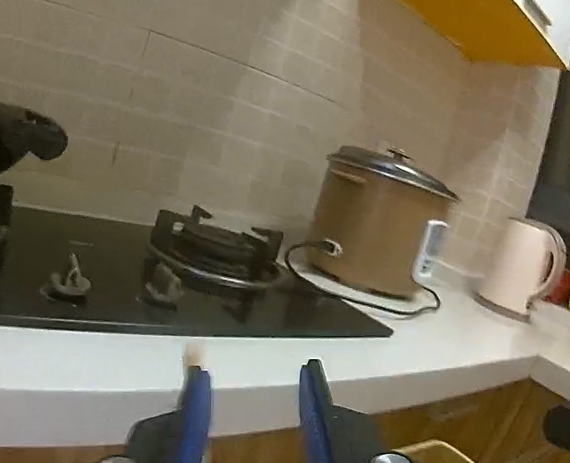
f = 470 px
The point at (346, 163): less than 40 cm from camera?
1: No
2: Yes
1

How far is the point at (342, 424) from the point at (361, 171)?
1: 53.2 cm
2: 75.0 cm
2

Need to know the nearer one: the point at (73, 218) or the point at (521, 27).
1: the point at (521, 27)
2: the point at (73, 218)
2

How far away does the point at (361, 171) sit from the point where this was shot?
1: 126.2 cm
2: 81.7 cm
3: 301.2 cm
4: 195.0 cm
2

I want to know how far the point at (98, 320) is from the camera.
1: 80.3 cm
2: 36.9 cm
2

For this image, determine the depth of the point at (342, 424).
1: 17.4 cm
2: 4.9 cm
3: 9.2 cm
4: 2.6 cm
3

